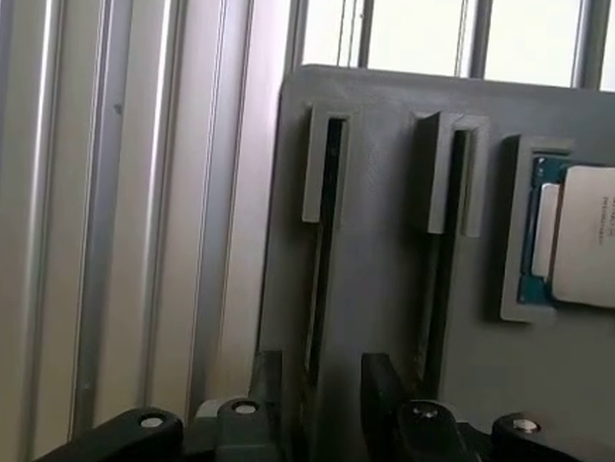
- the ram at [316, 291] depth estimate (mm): 180
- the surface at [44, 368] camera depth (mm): 190
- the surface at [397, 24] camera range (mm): 188
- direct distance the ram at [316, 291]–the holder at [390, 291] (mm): 25
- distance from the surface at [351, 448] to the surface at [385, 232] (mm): 73
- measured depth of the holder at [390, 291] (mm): 186
